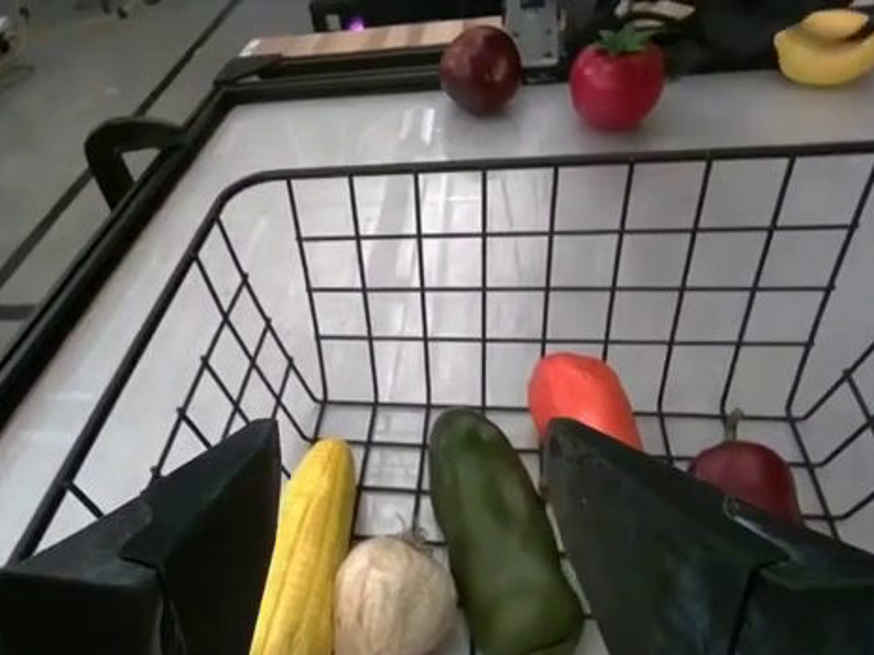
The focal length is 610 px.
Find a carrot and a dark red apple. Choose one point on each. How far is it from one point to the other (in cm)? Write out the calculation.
Carrot: pixel (578, 393), depth ≈ 26.5 cm
Dark red apple: pixel (482, 59), depth ≈ 49.3 cm
Offset across the image ≈ 25.4 cm
Depth offset = 49.3 - 26.5 = 22.8 cm
Straight-line distance = √(offset across the image² + depth offset²) = √(25.4² + 22.8²) = 34.1 cm
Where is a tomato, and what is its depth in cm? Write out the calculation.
Location: (616, 81)
Opposite edges: (585, 48), (649, 112)
Size in pixels = √((649 - 585)² + (112 - 48)²) = 91 px
True size ≈ 6.8 cm
Distance from the camera = focal length × true size / size in pixels = 610 × 6.8 / 91 = 45.6 cm
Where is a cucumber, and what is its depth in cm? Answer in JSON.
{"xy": [520, 601], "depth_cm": 21.3}
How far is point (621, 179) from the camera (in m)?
0.433
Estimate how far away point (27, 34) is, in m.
3.793
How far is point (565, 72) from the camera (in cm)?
54.2
